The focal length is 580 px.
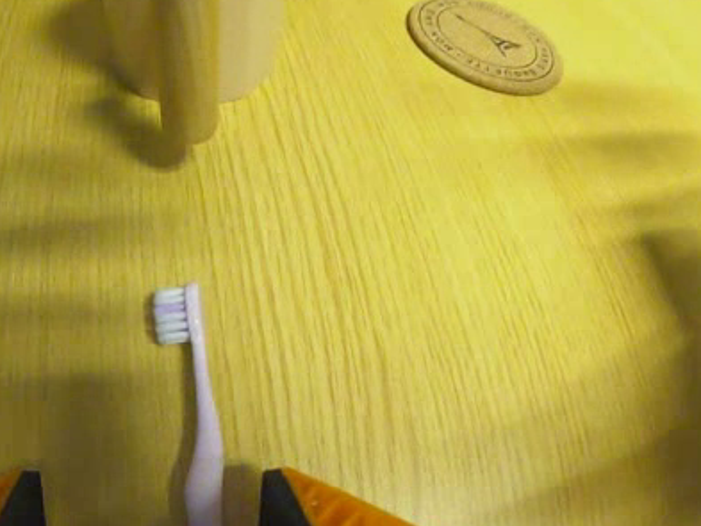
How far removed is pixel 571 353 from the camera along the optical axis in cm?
20.2

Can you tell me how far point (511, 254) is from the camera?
21.9 centimetres

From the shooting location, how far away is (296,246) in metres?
0.200

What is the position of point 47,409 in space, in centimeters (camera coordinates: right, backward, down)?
(-8.8, -15.0, 5.3)

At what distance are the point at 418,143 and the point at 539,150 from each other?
0.204 ft

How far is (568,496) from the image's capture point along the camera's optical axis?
0.174m

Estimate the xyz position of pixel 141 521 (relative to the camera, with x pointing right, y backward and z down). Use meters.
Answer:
(-0.053, -0.141, 0.086)

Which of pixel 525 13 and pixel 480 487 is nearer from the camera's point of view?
pixel 480 487

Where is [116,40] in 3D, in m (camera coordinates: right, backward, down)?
(-0.093, -0.210, -0.108)

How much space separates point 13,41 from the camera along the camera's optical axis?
228 millimetres

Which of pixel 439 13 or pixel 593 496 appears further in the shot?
pixel 439 13

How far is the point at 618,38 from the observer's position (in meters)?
0.338

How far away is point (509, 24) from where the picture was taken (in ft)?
1.006

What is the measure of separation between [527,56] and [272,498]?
10.89 inches

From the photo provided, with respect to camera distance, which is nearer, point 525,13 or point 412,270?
point 412,270

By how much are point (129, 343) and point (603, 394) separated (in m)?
0.172

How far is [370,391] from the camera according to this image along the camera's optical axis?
0.178 metres

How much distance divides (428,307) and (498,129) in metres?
0.111

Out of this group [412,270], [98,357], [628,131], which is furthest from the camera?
[628,131]

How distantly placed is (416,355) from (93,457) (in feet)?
0.353

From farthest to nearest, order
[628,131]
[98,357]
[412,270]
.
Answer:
[628,131] > [412,270] > [98,357]

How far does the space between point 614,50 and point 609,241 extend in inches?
7.04

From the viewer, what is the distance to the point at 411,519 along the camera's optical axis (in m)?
0.160
